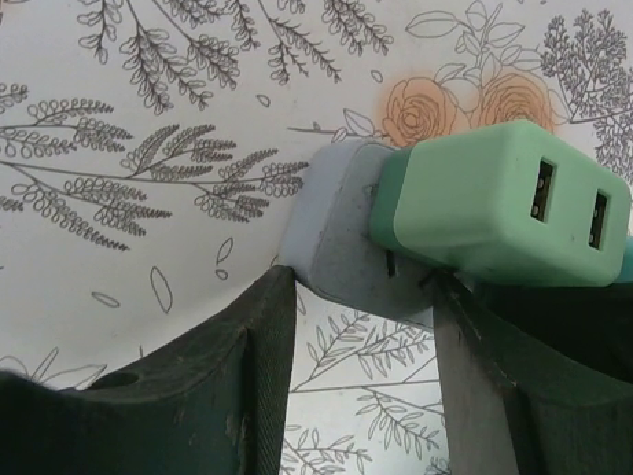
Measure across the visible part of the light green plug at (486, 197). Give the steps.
Physical size ~ 5.6 cm
Endpoints: (381, 176), (626, 225)
Apparent size = sqrt((626 - 381)**2 + (225 - 176)**2) = 250 px
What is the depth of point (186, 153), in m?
0.14
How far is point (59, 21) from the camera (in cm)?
12.7
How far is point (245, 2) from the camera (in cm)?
14.7
